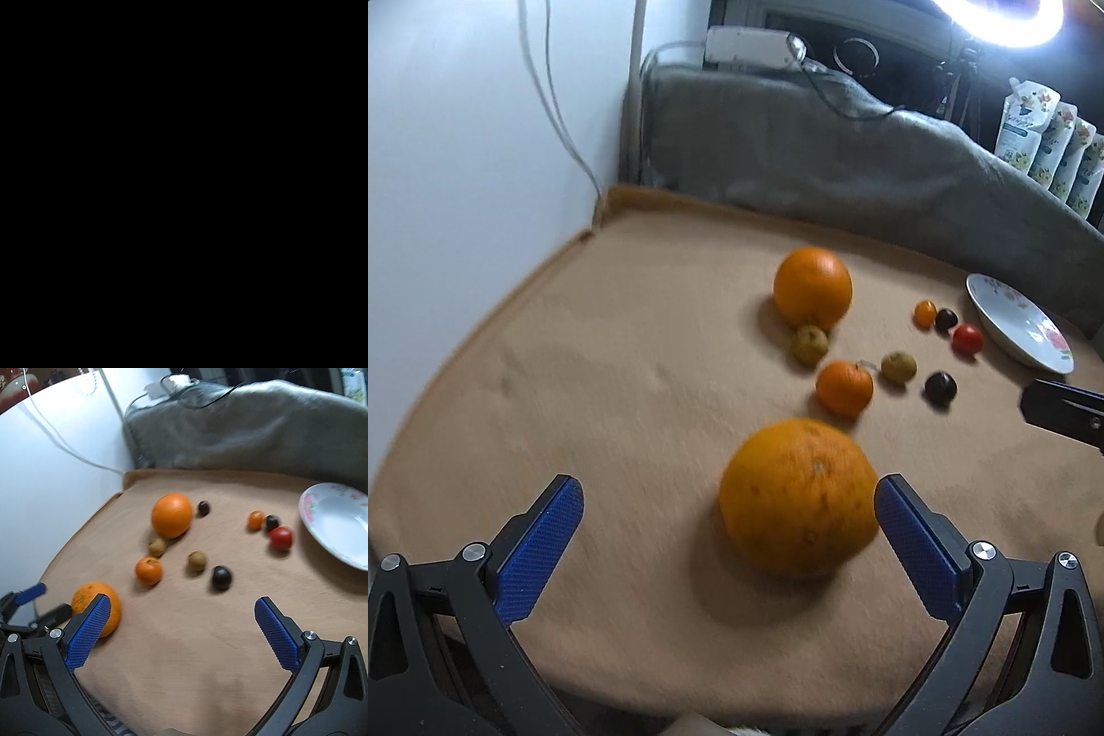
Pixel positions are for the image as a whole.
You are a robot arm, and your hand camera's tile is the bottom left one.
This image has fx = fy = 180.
> What's the distance from my viewpoint to point (161, 534) (millimetres)?
261 mm
> Point (145, 478) is further than point (97, 604) by how much (millimetres)?
346 mm
> What's the camera depth reading for point (43, 581) (millimetres)?
302 mm
> Estimate how far from the lens point (73, 527) is. Use millimetres.
363 mm
